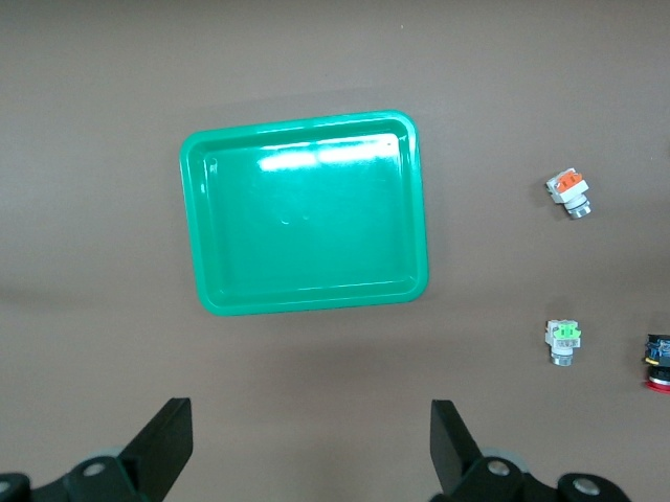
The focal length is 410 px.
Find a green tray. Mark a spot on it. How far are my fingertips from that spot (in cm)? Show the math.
Where the fingertips would meet: at (312, 408), depth: about 16.4 cm
Green tray: at (303, 214), depth: about 59.7 cm
Ahead = object depth - fingertip depth = 59.7 - 16.4 = 43.3 cm
Right of the fingertips: about -4.1 cm
Down from the fingertips: about -12.2 cm
Straight-line distance = sqrt(ahead^2 + right^2 + down^2) = sqrt(43.3^2 + (-4.1)^2 + (-12.2)^2) = 45.2 cm
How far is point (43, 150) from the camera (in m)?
0.61
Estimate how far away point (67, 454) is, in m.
0.68
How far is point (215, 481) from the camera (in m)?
0.67
